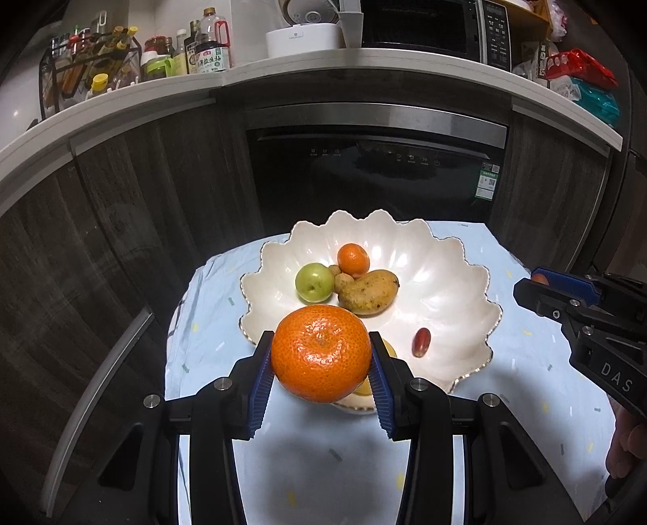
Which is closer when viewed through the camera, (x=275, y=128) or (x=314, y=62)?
(x=314, y=62)

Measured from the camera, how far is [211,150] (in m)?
0.48

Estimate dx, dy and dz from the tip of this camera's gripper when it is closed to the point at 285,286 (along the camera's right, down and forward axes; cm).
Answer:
(-4.3, -2.0, 17.8)

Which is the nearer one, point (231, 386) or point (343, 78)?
point (231, 386)

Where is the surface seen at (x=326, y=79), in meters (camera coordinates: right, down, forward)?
(0.013, -0.392, 0.386)

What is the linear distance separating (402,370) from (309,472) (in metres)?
0.17

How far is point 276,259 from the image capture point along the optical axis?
1.019 feet

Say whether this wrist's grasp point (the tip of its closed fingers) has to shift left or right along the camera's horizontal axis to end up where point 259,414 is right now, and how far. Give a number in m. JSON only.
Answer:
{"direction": "left", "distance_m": 0.021}

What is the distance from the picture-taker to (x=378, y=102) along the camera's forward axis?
1.290 feet

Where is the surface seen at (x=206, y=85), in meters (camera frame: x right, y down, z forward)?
(-0.241, -0.402, 0.370)

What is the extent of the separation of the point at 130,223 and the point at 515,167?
2.465 ft

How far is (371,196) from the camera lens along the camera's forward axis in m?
0.54

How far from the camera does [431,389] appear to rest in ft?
0.23

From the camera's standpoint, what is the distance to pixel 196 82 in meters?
0.34

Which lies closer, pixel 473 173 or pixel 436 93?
pixel 436 93

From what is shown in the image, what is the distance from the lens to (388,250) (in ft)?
1.16

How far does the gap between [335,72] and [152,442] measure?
557 mm

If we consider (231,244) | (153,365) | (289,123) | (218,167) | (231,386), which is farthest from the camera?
(231,244)

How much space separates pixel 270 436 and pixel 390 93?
1.846ft

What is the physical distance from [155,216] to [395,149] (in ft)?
1.61

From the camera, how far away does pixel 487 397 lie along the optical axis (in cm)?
6.1

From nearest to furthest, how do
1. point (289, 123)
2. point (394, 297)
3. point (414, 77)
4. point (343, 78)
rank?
point (394, 297)
point (414, 77)
point (343, 78)
point (289, 123)

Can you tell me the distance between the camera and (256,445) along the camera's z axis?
189 millimetres

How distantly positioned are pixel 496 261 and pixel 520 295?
0.28m

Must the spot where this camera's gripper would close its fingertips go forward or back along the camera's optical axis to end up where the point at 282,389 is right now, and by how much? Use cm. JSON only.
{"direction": "forward", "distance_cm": 10.5}

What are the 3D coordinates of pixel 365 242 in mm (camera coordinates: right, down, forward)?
(66, -47, 358)

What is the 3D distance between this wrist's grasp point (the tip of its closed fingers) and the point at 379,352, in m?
0.04
